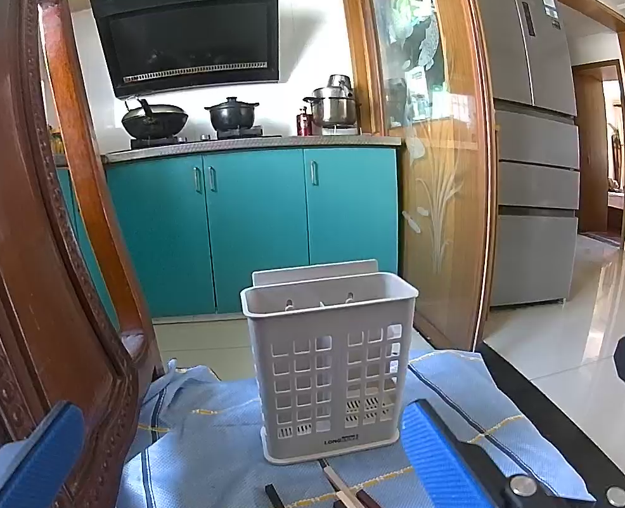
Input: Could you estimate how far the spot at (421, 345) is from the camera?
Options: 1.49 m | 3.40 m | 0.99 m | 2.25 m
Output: 1.49 m
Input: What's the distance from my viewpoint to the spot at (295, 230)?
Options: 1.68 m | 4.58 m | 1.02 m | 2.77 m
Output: 1.68 m
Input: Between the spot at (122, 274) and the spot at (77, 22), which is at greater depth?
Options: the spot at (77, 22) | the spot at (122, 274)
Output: the spot at (77, 22)
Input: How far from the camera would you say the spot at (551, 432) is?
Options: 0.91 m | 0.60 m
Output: 0.91 m
